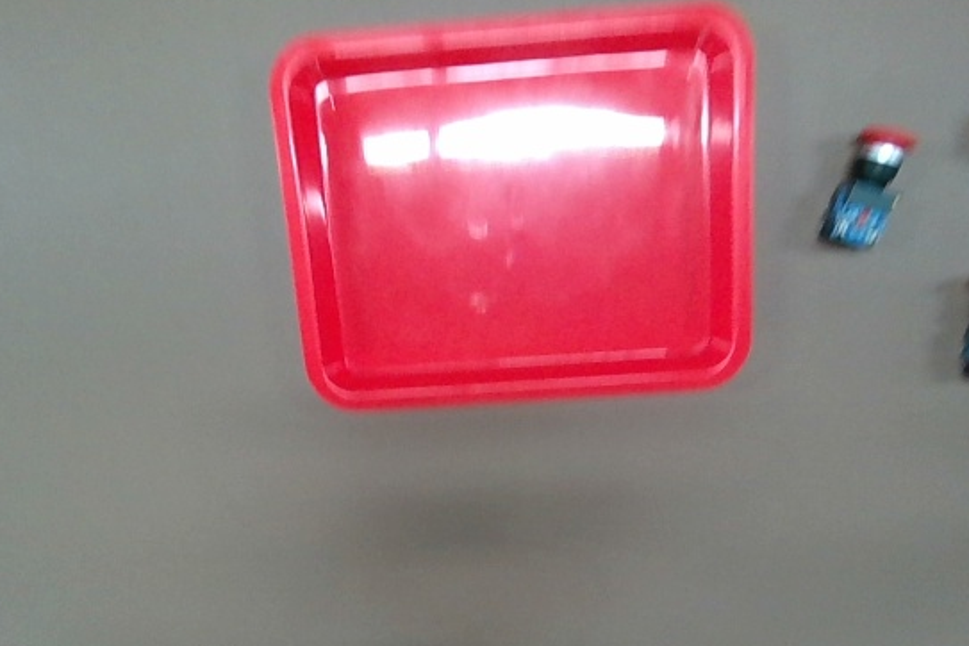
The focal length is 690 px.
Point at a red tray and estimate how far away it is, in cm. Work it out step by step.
Location: (518, 191)
Opposite edges: (288, 221), (750, 192)
Size in the image = √((750 − 288)² + (221 − 192)²) = 463 px
Actual size ≈ 32.8 cm
Depth = focal length × actual size / size in the image = 690 × 32.8 / 463 = 48.9 cm
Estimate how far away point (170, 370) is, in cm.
55.0
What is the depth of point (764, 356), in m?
0.537
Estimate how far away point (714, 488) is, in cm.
56.2
